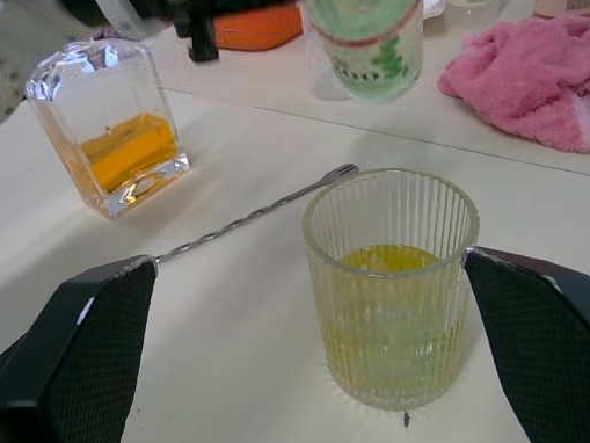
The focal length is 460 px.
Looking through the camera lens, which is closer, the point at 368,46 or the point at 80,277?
the point at 80,277

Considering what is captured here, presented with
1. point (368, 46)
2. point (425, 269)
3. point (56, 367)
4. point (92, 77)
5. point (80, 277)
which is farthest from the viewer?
point (92, 77)

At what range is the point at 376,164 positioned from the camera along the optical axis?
0.373 meters

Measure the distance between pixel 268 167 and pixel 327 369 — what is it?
204 mm

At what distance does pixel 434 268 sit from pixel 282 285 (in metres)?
0.141

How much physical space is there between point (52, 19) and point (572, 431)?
253mm

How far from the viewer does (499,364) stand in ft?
0.305

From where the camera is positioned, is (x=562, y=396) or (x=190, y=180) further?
(x=190, y=180)

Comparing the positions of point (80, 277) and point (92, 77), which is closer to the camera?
point (80, 277)

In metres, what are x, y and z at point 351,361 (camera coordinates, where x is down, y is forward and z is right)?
(0.061, 0.202, 0.024)

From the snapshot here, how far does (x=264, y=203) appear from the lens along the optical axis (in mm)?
354

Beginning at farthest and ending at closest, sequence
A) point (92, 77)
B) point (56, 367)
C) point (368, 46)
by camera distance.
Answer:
1. point (92, 77)
2. point (368, 46)
3. point (56, 367)

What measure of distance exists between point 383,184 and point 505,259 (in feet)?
0.398

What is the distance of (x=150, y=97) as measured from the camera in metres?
0.360

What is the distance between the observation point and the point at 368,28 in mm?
242

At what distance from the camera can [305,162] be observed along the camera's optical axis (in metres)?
0.390

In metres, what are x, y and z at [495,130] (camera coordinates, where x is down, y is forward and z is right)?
(-0.074, 0.383, 0.162)

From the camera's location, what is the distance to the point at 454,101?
432mm

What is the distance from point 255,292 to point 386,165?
157 millimetres

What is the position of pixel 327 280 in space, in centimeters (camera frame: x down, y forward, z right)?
(2.3, 17.7, 1.2)

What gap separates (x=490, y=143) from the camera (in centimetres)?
37.1

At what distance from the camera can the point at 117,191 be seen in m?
0.363
